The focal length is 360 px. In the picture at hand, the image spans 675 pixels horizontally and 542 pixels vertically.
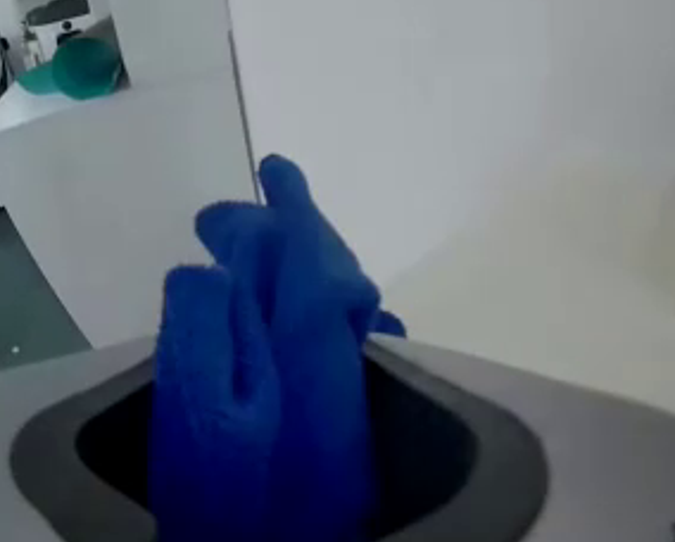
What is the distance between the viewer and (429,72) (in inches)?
13.76

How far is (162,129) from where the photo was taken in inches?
26.93

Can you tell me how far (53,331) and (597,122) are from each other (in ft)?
4.923

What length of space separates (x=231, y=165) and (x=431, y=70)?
0.627m

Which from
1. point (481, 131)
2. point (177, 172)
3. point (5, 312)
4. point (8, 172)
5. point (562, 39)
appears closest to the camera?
point (562, 39)

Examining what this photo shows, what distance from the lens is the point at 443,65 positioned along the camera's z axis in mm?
331

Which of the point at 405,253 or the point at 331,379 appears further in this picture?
the point at 405,253

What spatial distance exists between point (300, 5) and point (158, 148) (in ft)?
1.528

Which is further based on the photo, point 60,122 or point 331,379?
point 60,122

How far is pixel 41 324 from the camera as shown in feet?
3.581

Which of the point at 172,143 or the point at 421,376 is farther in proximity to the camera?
the point at 172,143

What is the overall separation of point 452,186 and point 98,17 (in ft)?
4.426

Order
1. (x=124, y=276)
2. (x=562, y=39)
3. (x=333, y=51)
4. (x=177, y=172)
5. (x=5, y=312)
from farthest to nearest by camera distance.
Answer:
(x=5, y=312), (x=124, y=276), (x=177, y=172), (x=333, y=51), (x=562, y=39)

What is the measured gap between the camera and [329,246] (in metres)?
0.093

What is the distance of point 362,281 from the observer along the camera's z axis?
9.0 centimetres

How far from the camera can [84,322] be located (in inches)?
34.66

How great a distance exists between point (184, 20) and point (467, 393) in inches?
31.25

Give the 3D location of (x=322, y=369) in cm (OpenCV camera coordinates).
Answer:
(-0.3, 2.2, 8.3)

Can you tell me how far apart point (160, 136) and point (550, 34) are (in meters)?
0.746

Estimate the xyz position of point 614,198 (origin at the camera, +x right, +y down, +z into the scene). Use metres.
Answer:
(0.217, -0.042, 0.248)

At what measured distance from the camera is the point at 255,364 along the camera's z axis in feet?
0.250

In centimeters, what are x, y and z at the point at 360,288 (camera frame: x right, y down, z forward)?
(0.5, 0.4, 8.9)

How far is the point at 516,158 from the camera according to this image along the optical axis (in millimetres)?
327
